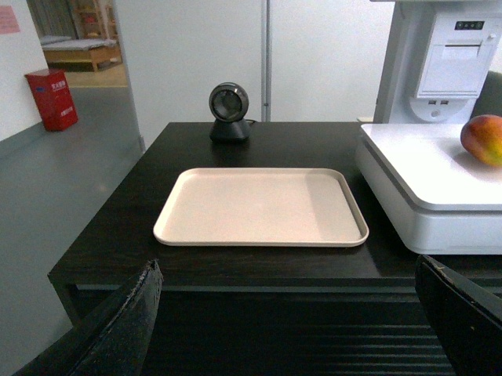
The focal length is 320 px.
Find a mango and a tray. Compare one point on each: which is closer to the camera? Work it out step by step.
Mango: at (481, 132), depth ≈ 42.6 cm
Tray: at (216, 207), depth ≈ 51.6 cm
Depths: 42.6 < 51.6
Closer: mango
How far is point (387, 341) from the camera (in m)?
0.427
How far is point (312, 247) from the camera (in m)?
0.427
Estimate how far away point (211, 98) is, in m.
0.721
